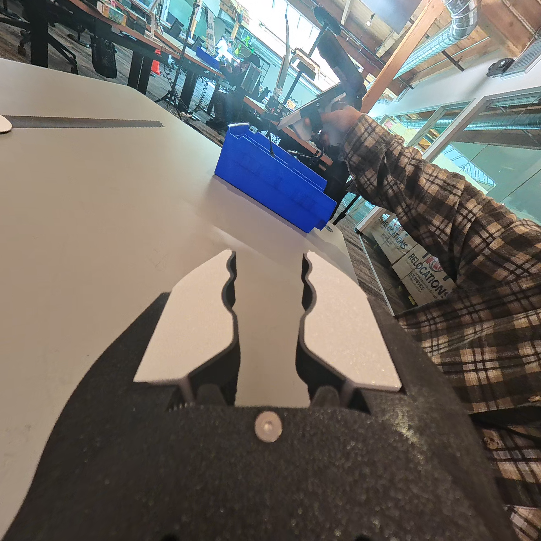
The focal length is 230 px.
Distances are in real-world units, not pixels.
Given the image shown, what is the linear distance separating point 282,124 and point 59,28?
5173 mm

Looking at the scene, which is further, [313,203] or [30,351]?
[313,203]

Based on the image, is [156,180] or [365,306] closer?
[365,306]

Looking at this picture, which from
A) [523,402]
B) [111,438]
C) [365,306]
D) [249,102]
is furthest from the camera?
[249,102]

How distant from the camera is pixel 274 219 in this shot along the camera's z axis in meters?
0.520

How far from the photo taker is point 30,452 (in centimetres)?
11.4

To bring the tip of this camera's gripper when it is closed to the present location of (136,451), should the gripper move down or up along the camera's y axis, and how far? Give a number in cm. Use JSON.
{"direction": "down", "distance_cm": 4.6}

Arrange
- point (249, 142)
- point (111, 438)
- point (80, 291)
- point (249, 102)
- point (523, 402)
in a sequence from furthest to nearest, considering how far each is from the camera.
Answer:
1. point (249, 102)
2. point (249, 142)
3. point (523, 402)
4. point (80, 291)
5. point (111, 438)

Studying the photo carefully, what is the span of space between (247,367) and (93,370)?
0.166 metres

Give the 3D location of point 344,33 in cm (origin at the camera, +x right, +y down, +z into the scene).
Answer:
(147.6, -470.7, 451.1)

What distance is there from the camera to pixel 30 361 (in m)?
0.138

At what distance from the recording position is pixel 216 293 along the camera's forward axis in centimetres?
9.2

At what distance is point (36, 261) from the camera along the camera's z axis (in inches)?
7.07

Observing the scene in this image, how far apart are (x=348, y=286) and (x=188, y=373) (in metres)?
0.070

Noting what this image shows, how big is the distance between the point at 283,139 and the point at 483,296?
154.6 centimetres

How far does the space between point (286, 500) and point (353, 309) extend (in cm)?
6.1

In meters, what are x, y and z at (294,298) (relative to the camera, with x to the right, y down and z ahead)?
(0.035, 0.042, 0.337)

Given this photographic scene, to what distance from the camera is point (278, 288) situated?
33.5cm

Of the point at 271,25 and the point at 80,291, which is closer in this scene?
the point at 80,291

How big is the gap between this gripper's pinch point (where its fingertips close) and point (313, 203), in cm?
41.5

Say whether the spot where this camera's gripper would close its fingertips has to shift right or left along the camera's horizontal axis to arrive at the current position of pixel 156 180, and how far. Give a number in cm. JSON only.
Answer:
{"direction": "left", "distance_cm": 18.2}

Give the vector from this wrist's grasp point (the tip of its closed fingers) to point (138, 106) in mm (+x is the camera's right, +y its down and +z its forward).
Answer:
(-324, -394, 415)

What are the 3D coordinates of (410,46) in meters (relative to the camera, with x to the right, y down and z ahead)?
(1.786, -2.867, 2.904)

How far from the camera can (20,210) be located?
0.666ft

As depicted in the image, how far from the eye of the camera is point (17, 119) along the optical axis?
0.935 feet

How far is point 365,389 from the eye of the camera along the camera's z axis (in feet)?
0.201

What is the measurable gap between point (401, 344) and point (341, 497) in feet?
0.156
